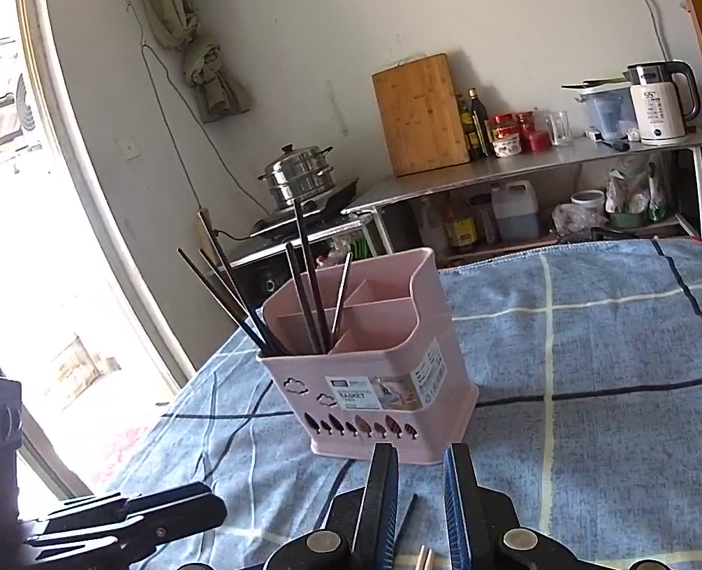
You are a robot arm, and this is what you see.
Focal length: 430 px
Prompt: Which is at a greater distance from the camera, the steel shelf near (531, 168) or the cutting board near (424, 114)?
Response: The cutting board

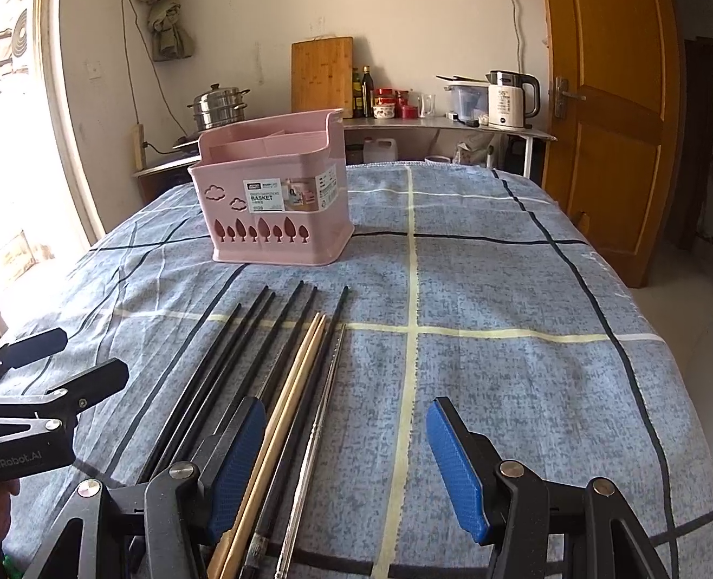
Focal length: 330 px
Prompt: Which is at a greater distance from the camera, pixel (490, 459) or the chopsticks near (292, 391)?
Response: The chopsticks near (292, 391)

